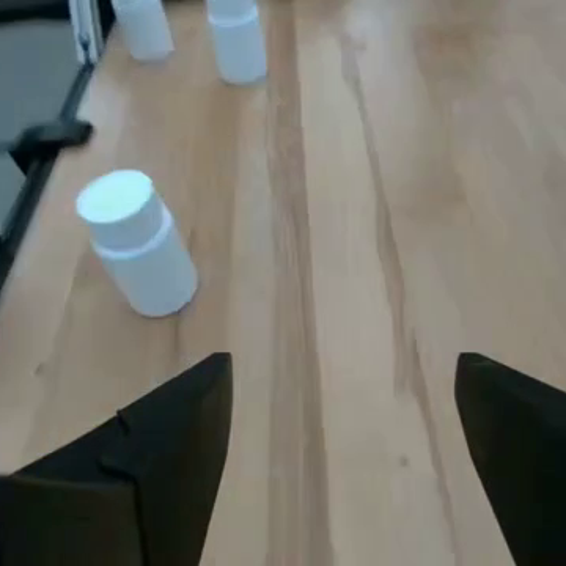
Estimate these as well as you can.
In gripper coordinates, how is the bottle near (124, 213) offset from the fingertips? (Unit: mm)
85 left, then 7 up, then 126 forward
